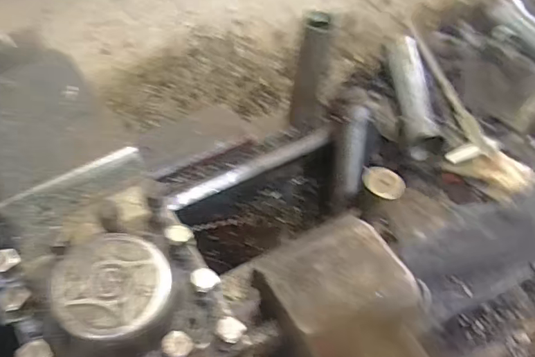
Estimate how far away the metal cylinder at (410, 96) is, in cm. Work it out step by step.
Opposite edges: (400, 35), (423, 140)
Real size ≈ 15.8 cm
Size in the image = √((423 − 400)² + (140 − 35)²) = 107 px
Focal length ≈ 490 px
Depth = focal length × real size ÷ size in the image = 490 × 15.8 ÷ 107 = 72.4 cm
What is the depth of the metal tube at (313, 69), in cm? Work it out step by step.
Opposite edges: (322, 11), (301, 129)
Real size ≈ 17.3 cm
Size in the image = √((322 − 301)² + (129 − 11)²) = 120 px
Depth = focal length × real size ÷ size in the image = 490 × 17.3 ÷ 120 = 70.6 cm
